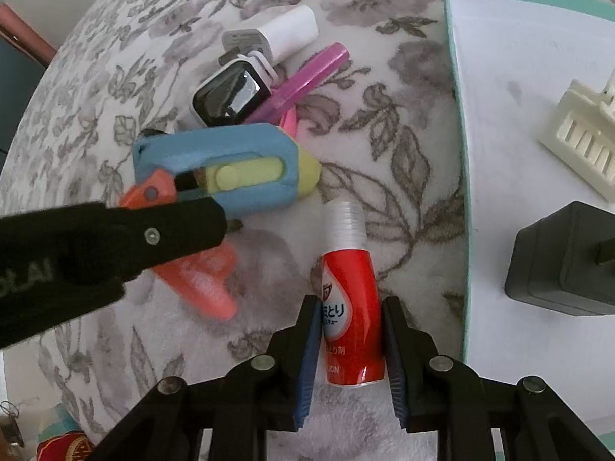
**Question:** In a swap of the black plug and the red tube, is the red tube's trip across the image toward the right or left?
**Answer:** Right.

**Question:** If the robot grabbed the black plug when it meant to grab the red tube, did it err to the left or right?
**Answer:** Right.

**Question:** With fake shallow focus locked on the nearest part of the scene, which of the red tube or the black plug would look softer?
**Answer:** The red tube.

